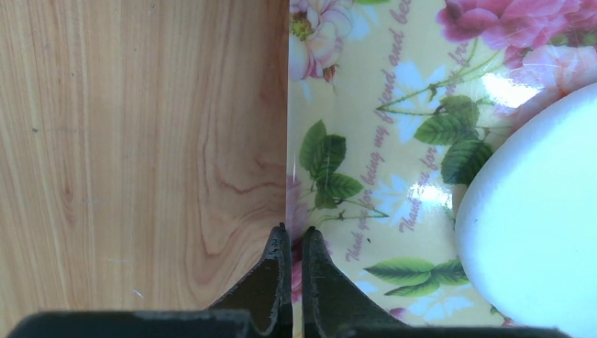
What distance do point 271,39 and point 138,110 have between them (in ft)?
0.189

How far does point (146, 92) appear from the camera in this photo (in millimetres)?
139

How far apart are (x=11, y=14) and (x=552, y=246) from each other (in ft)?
0.631

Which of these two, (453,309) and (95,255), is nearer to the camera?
(453,309)

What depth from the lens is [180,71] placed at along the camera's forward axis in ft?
0.433

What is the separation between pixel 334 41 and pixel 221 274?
0.117 m

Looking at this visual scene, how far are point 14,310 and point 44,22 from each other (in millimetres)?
193

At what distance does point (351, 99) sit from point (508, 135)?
4.7cm

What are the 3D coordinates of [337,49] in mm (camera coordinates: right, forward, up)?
(11, 114, 34)

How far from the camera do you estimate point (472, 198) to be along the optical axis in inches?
4.78

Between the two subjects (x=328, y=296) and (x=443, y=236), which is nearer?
(x=328, y=296)

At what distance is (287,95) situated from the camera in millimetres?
128

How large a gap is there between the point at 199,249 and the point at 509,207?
0.124 metres

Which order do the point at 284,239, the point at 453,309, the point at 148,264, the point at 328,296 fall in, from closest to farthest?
1. the point at 328,296
2. the point at 284,239
3. the point at 453,309
4. the point at 148,264

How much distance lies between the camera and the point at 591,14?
0.315ft

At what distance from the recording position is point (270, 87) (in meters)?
0.128

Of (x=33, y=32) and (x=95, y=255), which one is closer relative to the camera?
(x=33, y=32)

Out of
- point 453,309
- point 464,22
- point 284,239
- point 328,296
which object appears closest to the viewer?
point 328,296

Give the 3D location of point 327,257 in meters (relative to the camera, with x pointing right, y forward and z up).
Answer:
(0.008, 0.110, -0.025)

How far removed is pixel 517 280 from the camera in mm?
131

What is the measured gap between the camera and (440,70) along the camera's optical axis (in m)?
0.111

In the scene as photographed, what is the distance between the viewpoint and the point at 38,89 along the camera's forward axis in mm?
148

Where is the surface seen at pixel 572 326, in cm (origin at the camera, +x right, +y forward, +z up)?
(10.1, 14.0, -5.8)
